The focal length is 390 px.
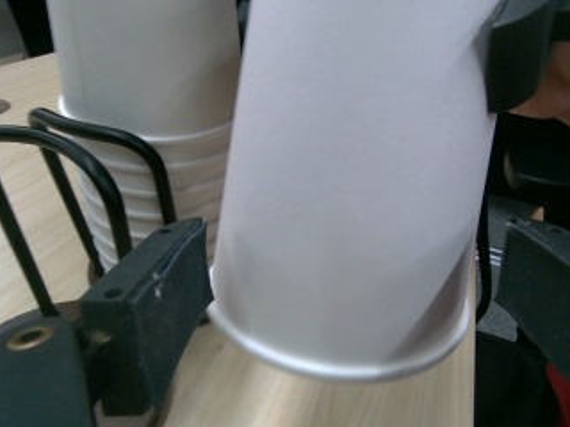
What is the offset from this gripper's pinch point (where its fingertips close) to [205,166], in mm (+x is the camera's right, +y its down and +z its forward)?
(-57, -30, 76)

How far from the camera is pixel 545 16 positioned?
0.248ft

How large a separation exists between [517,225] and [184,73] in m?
0.14

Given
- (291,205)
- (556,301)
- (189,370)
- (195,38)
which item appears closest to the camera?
(556,301)

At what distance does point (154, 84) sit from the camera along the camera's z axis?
15.9cm

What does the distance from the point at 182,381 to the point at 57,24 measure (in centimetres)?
17.9

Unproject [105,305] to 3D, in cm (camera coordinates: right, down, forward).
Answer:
(-2.9, 1.5, 6.6)

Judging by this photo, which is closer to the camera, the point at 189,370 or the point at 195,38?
the point at 195,38

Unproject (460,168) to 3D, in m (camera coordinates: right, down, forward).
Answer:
(0.042, -0.011, 0.090)

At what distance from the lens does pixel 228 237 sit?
0.318ft

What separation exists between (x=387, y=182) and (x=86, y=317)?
0.212 ft

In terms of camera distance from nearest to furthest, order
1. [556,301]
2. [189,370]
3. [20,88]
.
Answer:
[556,301]
[189,370]
[20,88]

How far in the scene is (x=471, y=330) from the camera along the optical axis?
258 mm

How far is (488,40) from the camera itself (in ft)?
0.25

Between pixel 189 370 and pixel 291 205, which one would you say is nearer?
pixel 291 205

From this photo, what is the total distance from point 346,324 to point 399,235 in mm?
27

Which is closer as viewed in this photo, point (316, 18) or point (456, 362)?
point (316, 18)

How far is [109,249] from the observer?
0.717 feet

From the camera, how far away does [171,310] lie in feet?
0.26

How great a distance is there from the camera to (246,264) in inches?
4.14

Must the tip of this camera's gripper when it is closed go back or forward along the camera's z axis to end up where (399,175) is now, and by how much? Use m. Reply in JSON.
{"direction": "back", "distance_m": 0.026}

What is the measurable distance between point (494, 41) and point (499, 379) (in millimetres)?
310

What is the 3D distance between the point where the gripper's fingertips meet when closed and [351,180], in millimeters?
29

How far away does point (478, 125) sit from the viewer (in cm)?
8.8

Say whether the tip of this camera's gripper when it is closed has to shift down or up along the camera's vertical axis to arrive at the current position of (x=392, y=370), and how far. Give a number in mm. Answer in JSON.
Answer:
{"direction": "down", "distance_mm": 34}

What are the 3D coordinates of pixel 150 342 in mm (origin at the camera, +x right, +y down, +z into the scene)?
(-24, 23, 71)
